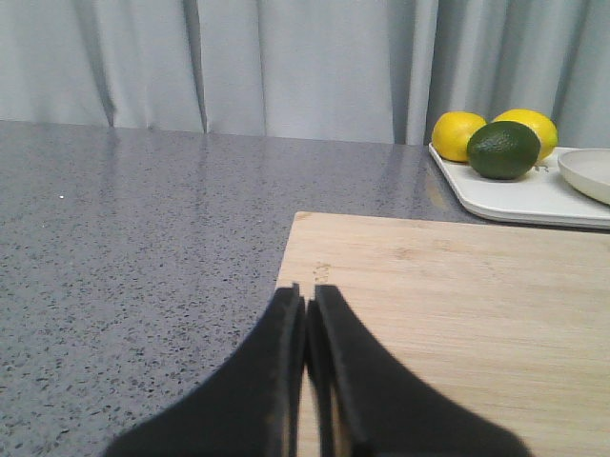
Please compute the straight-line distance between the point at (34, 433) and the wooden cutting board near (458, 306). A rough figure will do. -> About 21cm.
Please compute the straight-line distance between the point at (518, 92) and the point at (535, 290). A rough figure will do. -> About 48cm.
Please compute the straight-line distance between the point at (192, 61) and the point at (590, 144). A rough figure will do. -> About 59cm.
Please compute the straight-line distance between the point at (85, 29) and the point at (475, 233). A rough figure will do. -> About 58cm.
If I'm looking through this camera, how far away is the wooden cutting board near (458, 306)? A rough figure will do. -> The camera is 27cm from the wooden cutting board near (458, 306).
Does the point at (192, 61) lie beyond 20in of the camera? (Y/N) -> Y
